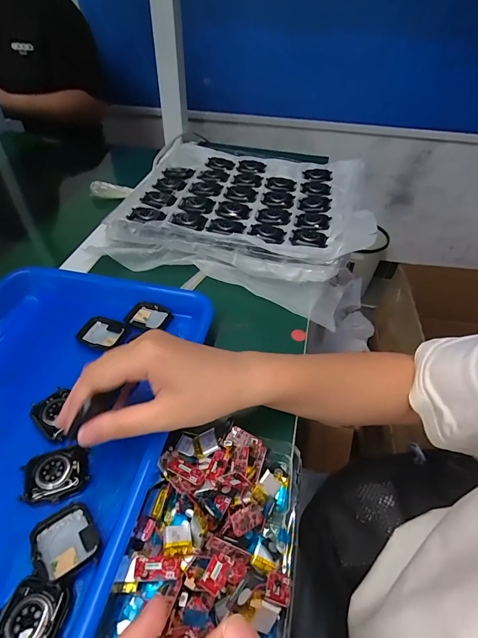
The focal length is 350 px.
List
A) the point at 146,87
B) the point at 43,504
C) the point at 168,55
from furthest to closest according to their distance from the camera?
1. the point at 146,87
2. the point at 168,55
3. the point at 43,504

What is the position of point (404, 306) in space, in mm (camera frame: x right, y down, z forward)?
(406, -31, 864)

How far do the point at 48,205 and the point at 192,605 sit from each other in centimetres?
106.9

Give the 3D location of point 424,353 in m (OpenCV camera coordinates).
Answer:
(0.175, 0.033, 0.334)

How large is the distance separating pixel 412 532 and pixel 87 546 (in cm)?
28.9

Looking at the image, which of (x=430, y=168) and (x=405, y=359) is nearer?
(x=405, y=359)

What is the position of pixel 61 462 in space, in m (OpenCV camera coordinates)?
(-0.133, 0.107, 0.264)

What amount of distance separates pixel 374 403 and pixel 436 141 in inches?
32.58

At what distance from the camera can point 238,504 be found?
260 mm

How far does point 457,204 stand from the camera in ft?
3.280

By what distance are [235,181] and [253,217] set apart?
0.097 meters

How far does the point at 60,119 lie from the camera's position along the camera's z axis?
0.957 metres

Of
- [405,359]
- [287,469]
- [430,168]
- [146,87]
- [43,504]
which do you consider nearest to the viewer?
[43,504]

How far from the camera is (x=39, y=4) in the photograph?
0.857 m

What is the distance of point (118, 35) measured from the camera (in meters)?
1.079

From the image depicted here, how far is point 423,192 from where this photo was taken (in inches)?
39.15

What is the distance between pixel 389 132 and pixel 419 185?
184 mm

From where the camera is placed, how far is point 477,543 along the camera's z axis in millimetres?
222

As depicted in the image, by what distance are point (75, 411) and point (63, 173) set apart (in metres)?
1.102

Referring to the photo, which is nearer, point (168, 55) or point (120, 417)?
point (120, 417)

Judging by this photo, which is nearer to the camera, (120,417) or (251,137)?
(120,417)

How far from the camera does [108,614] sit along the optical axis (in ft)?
0.741

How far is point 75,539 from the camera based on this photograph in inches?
9.30
